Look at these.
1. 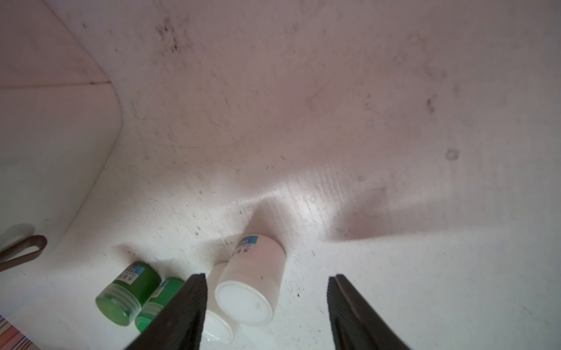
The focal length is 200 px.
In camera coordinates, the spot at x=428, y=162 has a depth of 3.3 inches.
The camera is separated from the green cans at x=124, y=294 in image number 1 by 6.1 inches.
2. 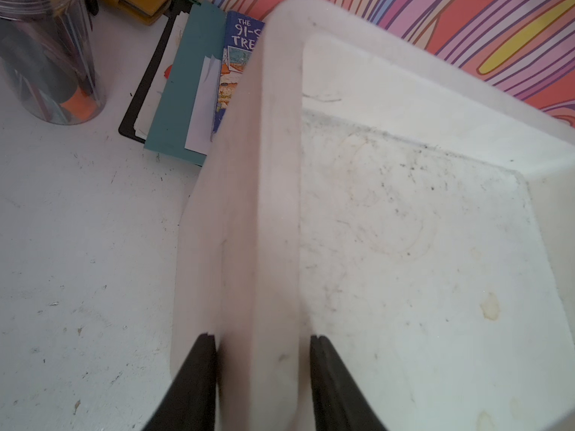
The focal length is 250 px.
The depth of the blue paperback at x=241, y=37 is 14.1 inches.
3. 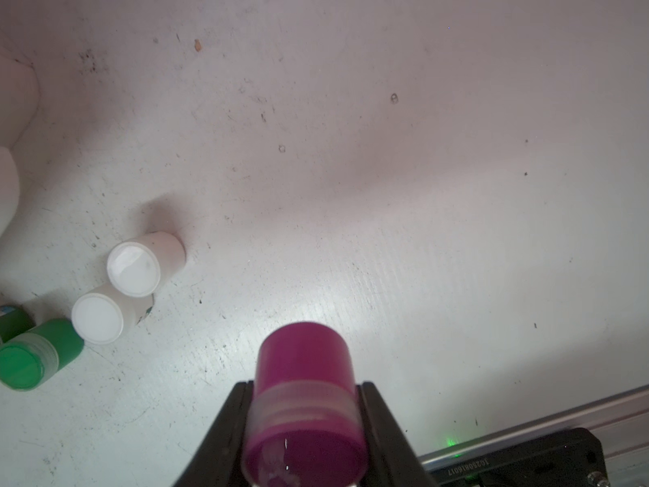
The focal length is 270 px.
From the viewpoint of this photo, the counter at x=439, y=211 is 7.6 inches away.
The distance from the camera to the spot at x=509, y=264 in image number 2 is 7.2 inches.
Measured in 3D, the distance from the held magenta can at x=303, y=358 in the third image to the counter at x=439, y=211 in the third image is 5.8 inches.
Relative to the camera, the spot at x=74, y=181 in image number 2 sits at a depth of 10.5 inches.
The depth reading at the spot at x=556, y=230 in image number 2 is 8.3 inches.
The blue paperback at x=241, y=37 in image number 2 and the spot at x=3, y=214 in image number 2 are 13.7 inches apart.
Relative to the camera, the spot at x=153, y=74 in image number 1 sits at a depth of 4.0 inches.
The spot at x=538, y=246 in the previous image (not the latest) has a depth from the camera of 8.2 inches.
